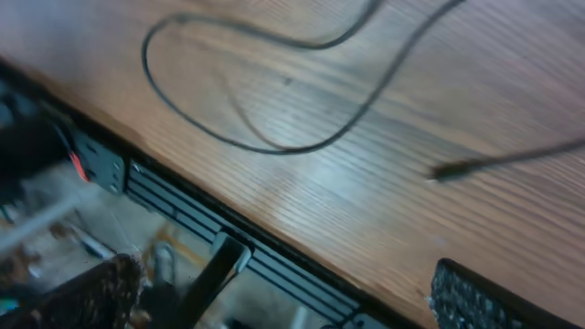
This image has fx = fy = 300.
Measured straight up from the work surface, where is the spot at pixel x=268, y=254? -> roughly 1.8 centimetres
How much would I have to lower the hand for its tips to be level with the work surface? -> roughly 16.7 centimetres
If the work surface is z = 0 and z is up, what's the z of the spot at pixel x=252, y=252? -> roughly 2.4 centimetres
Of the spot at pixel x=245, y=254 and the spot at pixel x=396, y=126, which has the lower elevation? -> the spot at pixel x=396, y=126
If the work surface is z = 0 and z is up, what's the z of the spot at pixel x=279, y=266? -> roughly 1.8 centimetres
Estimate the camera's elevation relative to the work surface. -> roughly 22.7 centimetres
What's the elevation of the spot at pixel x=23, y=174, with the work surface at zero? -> roughly 8.6 centimetres
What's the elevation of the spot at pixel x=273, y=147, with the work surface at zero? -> roughly 0.0 centimetres
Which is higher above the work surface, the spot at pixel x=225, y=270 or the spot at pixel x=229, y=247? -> the spot at pixel x=225, y=270
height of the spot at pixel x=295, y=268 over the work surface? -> roughly 1.7 centimetres
